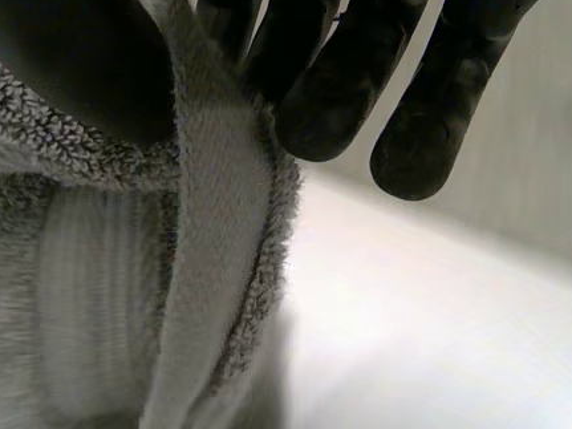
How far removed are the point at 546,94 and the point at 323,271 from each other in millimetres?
292

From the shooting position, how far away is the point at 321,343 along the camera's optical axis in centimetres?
36.0

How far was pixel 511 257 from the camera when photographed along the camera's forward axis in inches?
22.92

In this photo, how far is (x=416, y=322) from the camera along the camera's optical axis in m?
0.412

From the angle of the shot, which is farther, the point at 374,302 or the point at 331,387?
the point at 374,302

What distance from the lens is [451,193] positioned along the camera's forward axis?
605 millimetres

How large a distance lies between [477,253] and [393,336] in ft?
0.763

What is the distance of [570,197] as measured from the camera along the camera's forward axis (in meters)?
0.543

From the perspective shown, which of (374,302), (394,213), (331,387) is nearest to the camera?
(331,387)

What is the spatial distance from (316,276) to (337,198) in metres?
0.215

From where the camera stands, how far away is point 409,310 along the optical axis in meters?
0.428

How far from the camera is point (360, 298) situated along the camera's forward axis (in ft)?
1.410

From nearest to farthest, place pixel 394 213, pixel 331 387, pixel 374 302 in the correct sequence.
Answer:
1. pixel 331 387
2. pixel 374 302
3. pixel 394 213

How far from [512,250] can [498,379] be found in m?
0.252

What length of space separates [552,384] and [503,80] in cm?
31.5

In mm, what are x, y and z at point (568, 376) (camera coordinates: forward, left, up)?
(384, -198, -114)

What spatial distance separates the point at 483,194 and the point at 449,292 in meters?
0.163

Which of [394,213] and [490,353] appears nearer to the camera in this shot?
[490,353]

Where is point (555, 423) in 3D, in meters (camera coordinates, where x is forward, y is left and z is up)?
(0.330, -0.163, -0.126)

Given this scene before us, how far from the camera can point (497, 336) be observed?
16.50 inches

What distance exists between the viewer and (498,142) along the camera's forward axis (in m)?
0.568

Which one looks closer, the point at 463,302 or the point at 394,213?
the point at 463,302

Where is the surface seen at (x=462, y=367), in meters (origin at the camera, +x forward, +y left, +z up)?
(0.368, -0.120, -0.104)
